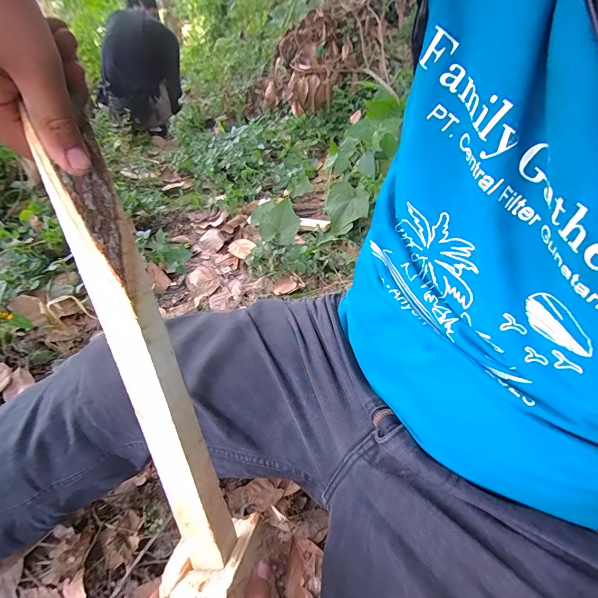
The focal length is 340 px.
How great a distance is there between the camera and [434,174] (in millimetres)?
217

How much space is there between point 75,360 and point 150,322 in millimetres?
242

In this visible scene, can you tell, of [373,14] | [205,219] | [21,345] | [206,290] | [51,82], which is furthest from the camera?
[373,14]

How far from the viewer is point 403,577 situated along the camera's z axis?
0.832 ft

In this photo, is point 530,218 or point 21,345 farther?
point 21,345

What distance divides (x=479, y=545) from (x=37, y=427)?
446 mm

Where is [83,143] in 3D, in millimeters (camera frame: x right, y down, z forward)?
(-141, -101, 221)

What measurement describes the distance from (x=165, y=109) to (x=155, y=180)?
3.176 feet

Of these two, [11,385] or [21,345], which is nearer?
[11,385]

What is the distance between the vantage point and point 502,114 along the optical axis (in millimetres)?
167

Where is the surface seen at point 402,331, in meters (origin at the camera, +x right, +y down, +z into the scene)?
(0.079, 0.025, 0.260)

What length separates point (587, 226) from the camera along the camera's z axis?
14.5 cm

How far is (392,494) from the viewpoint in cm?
28.2

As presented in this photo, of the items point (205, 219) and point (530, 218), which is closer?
point (530, 218)

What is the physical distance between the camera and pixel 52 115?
0.202 metres

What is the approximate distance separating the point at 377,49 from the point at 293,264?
1.576m

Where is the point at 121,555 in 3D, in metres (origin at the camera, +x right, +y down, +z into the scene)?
(-0.230, 0.330, 0.436)

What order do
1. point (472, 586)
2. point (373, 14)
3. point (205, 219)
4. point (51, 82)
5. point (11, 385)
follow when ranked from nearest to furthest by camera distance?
point (51, 82), point (472, 586), point (11, 385), point (205, 219), point (373, 14)

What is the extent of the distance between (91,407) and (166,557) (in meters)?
0.240

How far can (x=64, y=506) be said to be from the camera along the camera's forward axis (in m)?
0.428

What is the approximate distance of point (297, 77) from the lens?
155.6 cm

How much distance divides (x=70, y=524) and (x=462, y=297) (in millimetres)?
581

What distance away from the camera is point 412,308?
0.814 ft
